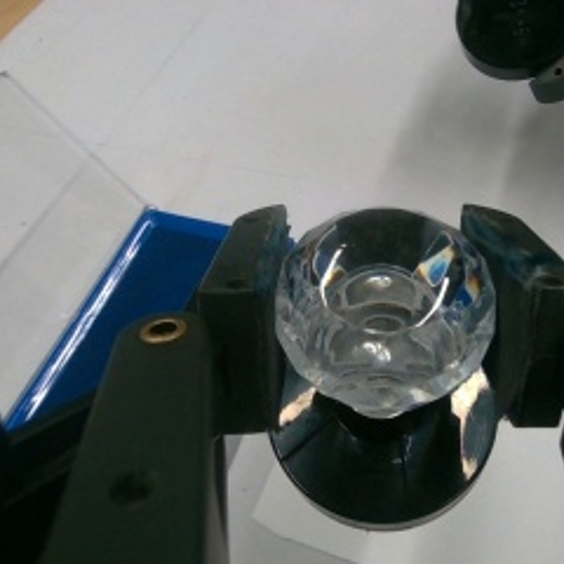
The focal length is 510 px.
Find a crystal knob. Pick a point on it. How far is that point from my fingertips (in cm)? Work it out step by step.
Where the fingertips would meet: at (371, 260), depth: about 10.8 cm
Crystal knob: at (367, 353), depth: about 8.7 cm
Forward = object depth - fingertip depth = 8.7 - 10.8 = -2.1 cm
Right of the fingertips: about -0.1 cm
Down from the fingertips: about 1.7 cm
Total distance = sqrt(forward^2 + right^2 + down^2) = sqrt((-2.1)^2 + (-0.1)^2 + 1.7^2) = 2.7 cm
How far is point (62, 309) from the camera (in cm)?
25.5
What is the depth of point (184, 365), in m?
0.070
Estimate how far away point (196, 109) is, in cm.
32.7
